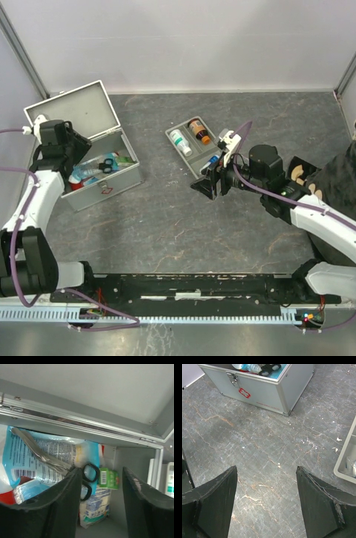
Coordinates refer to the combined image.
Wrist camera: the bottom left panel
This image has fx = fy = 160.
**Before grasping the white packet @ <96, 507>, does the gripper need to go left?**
yes

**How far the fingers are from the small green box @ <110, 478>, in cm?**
13.2 cm

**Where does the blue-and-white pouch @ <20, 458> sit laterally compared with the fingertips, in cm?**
10.6 cm left

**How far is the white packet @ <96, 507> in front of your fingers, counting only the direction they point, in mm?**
18 mm

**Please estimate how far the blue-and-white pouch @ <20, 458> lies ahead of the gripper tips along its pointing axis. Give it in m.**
0.041 m

